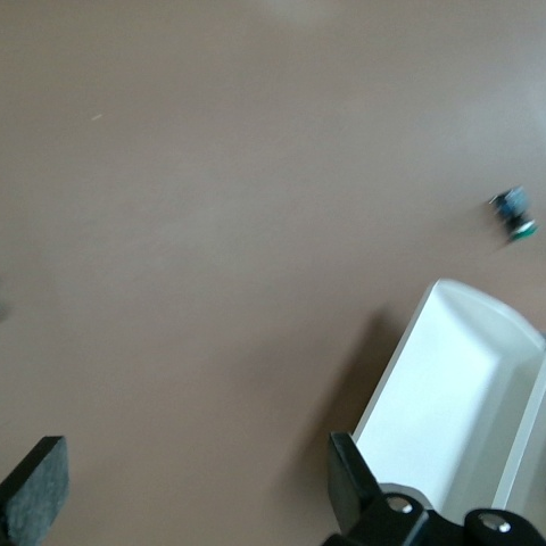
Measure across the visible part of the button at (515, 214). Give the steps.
Physical size ~ 8.0 cm
Edges: (504, 191), (527, 237)
Size in pixels = sqrt((527 - 504)**2 + (237 - 191)**2) = 51 px
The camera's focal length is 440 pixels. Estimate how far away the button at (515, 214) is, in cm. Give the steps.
Distance = focal length * physical size / size in pixels = 440 * 8.0 / 51 = 69.0 cm
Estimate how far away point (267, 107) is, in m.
0.555
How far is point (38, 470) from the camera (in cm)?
12.7
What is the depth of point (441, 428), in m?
0.490
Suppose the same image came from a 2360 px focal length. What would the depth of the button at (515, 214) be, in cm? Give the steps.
Distance = focal length * physical size / size in pixels = 2360 * 8.0 / 51 = 370.2 cm
